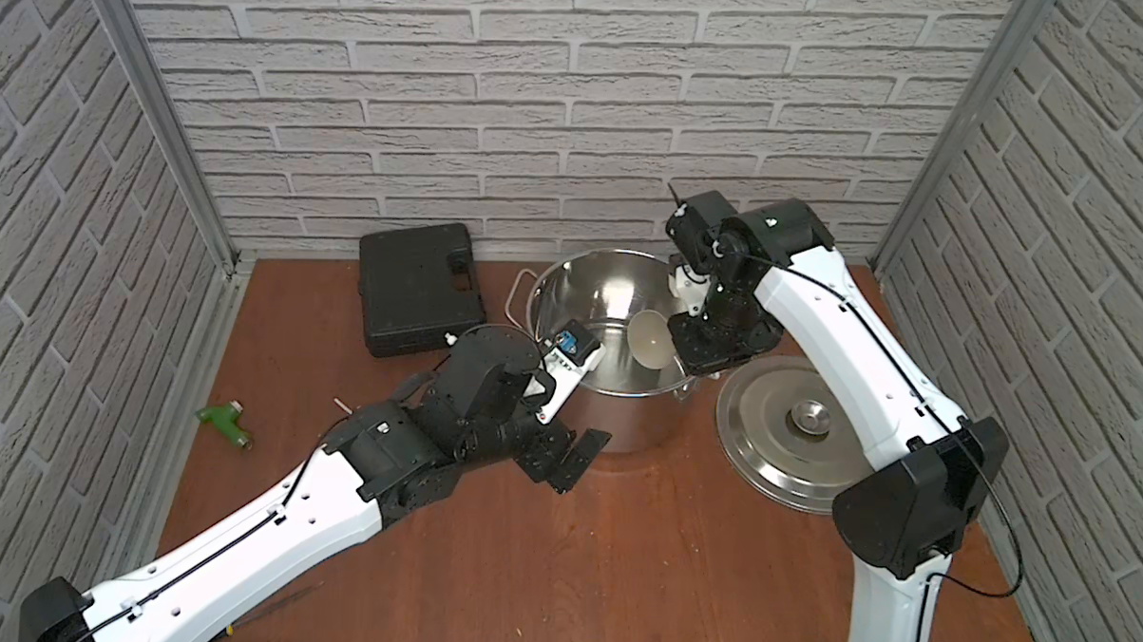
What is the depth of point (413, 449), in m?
0.506
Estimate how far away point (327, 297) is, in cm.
117.1
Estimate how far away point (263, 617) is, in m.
0.843
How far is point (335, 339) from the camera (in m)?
1.117
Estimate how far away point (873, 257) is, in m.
1.260
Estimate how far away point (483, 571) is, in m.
0.885
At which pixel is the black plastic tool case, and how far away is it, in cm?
(405, 274), 114.9 cm
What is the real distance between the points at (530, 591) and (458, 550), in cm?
10.8
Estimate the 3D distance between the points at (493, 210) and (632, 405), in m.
0.437
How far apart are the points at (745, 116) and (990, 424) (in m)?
0.671
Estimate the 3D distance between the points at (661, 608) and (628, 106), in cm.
70.8
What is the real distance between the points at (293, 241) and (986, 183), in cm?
112.3
